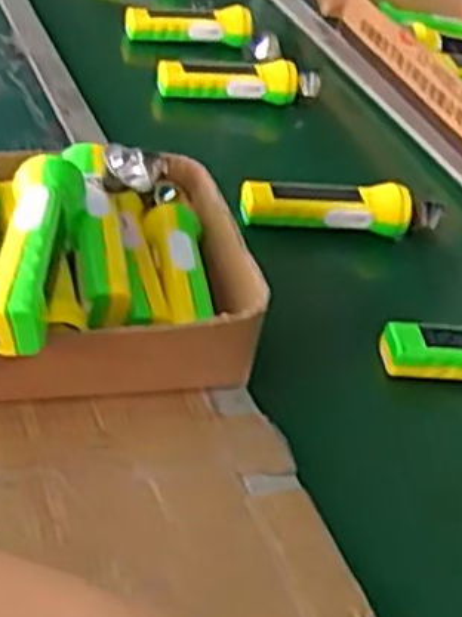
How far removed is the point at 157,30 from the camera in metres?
1.130

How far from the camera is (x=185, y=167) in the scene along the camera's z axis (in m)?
0.768

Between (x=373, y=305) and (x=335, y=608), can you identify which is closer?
(x=335, y=608)

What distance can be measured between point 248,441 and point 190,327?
3.77 inches

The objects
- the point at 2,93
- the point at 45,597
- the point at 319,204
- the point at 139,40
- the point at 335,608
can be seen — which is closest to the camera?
the point at 45,597

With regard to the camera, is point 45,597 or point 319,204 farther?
point 319,204

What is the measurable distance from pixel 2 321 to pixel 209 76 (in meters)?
0.566

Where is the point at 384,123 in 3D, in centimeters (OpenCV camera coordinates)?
(19.6, -23.8, 115.7)

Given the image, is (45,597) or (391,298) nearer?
(45,597)

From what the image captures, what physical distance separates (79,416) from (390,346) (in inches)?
10.32

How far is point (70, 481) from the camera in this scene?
0.588 meters

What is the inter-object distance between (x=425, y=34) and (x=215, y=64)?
302 millimetres

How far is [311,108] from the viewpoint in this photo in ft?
3.646

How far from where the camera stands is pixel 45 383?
615mm

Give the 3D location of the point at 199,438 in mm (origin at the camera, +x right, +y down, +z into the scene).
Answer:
(-23, 91, 630)

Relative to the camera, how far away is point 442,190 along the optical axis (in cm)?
104.5

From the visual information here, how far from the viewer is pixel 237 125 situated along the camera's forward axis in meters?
1.073

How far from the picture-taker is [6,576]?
0.321 m

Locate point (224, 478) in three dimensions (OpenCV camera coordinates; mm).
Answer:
(-5, 115, 611)

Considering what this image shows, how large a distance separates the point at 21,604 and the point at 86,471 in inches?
10.81

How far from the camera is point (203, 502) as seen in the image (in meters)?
0.595

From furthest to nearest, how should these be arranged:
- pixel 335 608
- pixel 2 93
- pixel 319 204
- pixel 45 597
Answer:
pixel 2 93, pixel 319 204, pixel 335 608, pixel 45 597

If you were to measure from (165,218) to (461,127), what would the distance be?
45.6 cm
